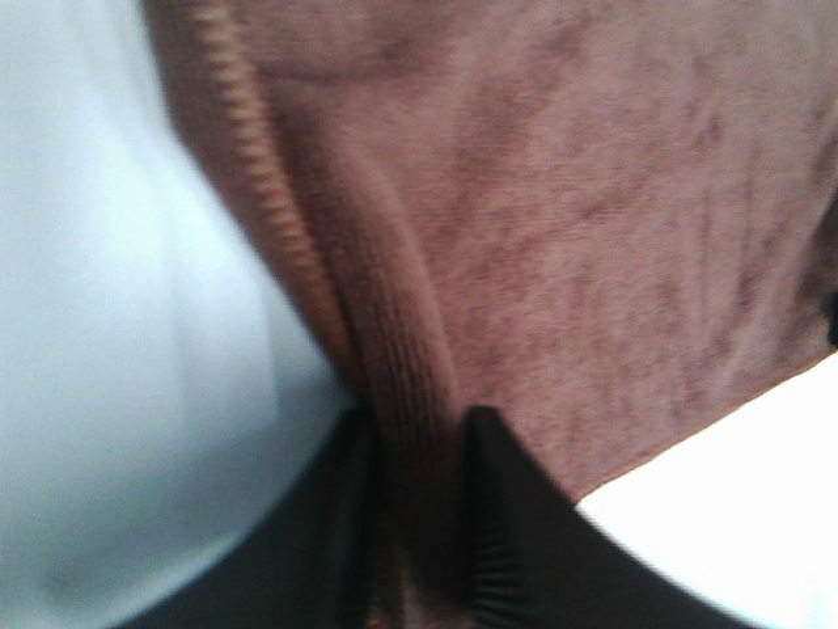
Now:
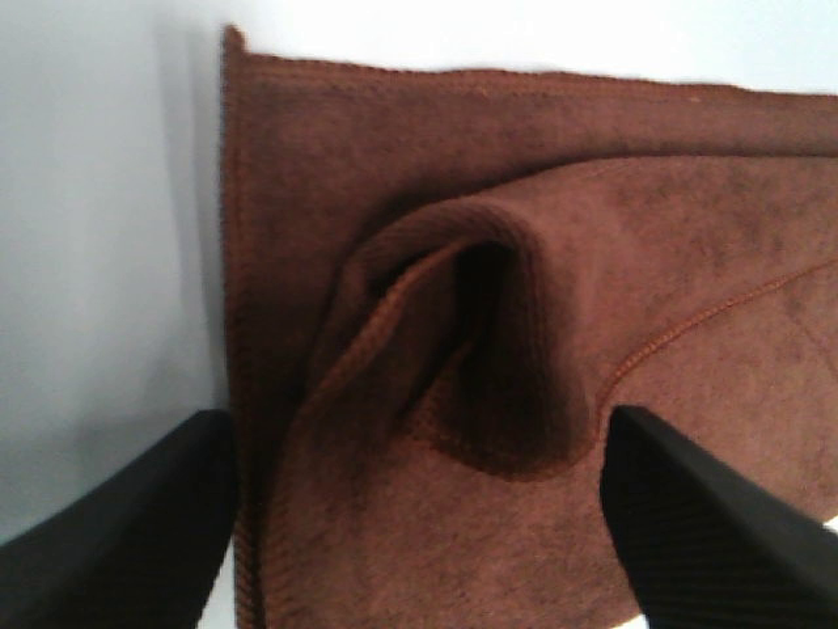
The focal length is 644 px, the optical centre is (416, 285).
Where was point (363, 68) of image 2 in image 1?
out of view
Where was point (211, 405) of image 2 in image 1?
moved
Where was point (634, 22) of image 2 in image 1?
out of view
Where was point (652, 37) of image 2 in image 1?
out of view
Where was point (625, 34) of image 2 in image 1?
out of view
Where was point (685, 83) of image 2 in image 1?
out of view
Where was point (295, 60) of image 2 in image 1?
out of view
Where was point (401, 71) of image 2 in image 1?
out of view
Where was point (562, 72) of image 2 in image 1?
out of view
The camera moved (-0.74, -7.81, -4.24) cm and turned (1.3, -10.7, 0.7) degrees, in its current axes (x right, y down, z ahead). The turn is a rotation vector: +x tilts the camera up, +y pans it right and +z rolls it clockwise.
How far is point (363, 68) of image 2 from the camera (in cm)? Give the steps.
Same point in image 1: out of view, so can't triangulate
Estimated depth ≈ 13.1 cm
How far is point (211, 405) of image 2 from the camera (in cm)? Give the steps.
Same point in image 1: it moved, so can't triangulate
Estimated depth ≈ 12.2 cm
